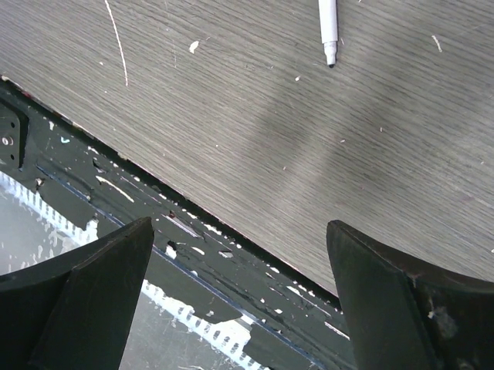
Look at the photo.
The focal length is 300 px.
Query: Should the TCP slide left or right to align with the white pen?
A. right B. left
Result: A.
Query: How far forward, along the gripper's axis, is the white pen from the tips of the jaws?
A. 0.101m B. 0.153m
Result: A.
